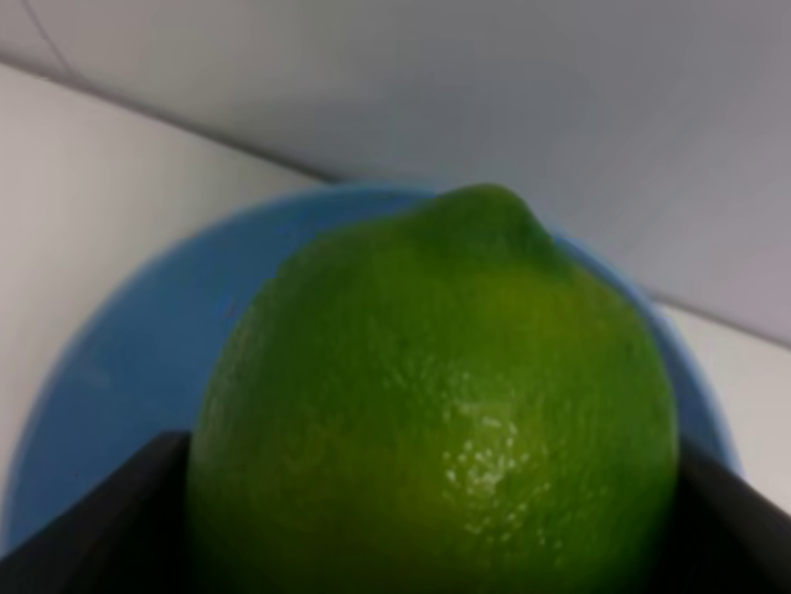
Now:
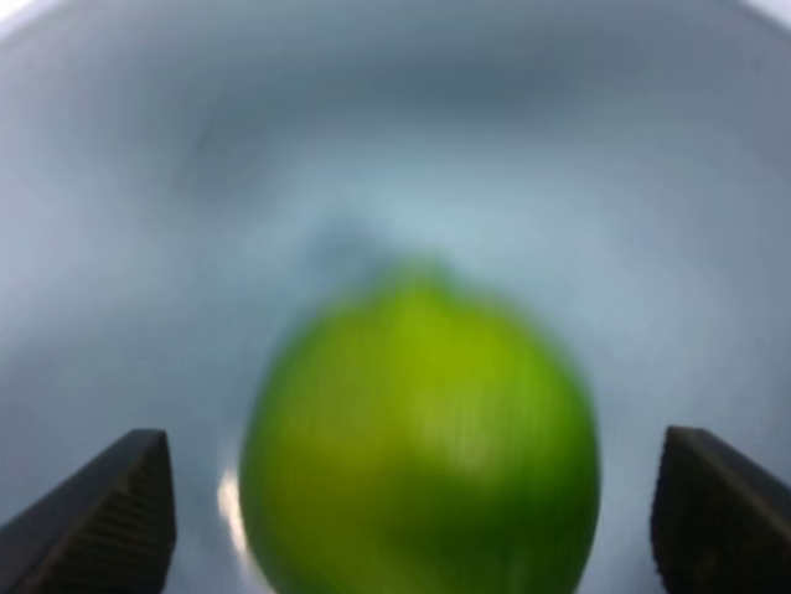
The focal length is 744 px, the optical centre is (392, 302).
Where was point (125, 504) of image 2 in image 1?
on the gripper
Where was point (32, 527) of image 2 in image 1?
on the gripper
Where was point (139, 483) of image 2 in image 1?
on the gripper
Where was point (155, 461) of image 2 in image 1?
on the gripper
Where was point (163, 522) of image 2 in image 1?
on the gripper
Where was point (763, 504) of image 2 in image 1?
on the gripper
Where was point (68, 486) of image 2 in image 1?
on the gripper
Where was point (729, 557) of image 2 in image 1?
on the gripper
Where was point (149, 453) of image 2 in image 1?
on the gripper
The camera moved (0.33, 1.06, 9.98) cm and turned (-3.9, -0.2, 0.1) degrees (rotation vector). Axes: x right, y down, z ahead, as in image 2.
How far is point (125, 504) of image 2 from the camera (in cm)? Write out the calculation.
In image 1: it moves with the camera, so can't triangulate
Depth ~ 10.0 cm
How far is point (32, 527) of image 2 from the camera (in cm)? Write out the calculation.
In image 1: it moves with the camera, so can't triangulate
Depth ~ 8.6 cm
